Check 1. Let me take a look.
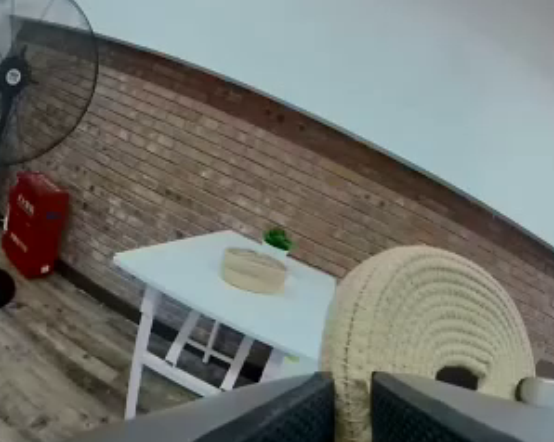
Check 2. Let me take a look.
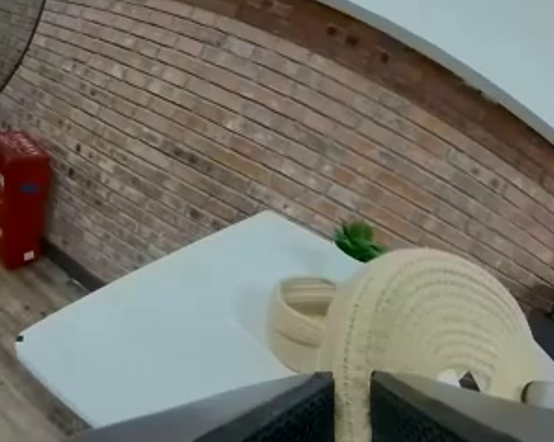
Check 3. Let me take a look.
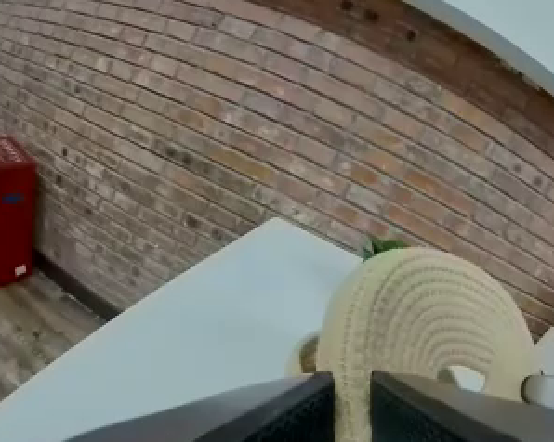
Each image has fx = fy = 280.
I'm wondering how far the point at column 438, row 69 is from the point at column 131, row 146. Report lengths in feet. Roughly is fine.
3 ft
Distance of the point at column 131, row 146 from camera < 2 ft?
no
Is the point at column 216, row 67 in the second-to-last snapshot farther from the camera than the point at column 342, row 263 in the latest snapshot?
yes
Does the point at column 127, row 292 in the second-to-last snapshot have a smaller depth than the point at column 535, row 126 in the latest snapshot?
yes
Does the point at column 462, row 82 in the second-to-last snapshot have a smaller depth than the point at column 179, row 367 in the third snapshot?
no
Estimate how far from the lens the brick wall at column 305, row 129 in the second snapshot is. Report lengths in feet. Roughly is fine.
3 ft
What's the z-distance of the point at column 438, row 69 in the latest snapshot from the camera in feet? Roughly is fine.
2 ft
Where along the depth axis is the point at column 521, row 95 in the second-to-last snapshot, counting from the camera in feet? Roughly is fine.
2 ft
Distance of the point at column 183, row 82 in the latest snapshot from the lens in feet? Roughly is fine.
3 ft
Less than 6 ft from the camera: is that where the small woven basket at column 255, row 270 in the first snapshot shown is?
yes
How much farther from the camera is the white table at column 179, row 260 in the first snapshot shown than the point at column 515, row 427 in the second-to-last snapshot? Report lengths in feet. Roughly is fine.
3 ft
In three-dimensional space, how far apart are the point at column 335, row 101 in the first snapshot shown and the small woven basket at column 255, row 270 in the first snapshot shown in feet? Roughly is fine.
3 ft
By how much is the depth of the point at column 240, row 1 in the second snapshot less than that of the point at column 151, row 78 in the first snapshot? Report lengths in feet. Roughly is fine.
2 ft
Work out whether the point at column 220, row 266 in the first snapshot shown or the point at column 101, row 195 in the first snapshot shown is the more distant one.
the point at column 101, row 195 in the first snapshot shown
